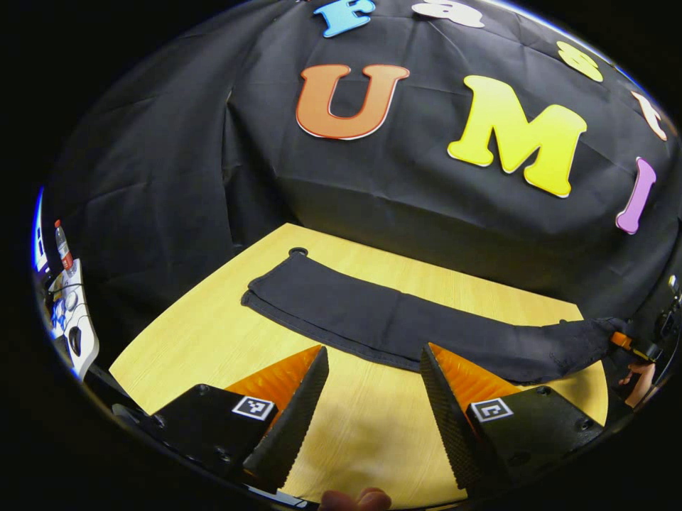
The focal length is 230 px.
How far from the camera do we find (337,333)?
385 mm

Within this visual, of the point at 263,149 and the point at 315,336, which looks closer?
the point at 315,336

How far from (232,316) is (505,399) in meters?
0.44

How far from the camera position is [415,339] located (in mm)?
378

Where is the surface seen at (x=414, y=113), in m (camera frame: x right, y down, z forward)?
(0.157, -0.392, 0.427)

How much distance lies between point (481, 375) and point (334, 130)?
0.64 meters

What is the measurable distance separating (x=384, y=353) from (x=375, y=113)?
0.61 meters

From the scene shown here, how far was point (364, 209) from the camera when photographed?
61.1cm

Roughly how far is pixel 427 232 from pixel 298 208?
1.329 feet

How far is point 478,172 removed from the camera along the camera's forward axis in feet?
1.40

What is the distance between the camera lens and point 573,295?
440 mm

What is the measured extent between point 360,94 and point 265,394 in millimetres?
665

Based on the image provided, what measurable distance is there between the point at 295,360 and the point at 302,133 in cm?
65.3

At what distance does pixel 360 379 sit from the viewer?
30.7cm

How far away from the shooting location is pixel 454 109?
378mm

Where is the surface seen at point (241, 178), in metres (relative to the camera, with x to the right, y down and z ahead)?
(-0.364, -0.304, 0.712)

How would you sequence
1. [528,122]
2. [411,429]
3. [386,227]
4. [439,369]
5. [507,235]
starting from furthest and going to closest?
[386,227], [507,235], [528,122], [411,429], [439,369]

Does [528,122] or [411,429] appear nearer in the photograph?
[411,429]

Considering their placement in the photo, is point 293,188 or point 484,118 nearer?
point 484,118

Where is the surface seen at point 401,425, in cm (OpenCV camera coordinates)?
(7.1, 27.8, 23.0)

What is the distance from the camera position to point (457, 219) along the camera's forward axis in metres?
0.51

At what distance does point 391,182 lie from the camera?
1.783 feet

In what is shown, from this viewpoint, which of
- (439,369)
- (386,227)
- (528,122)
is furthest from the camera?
(386,227)
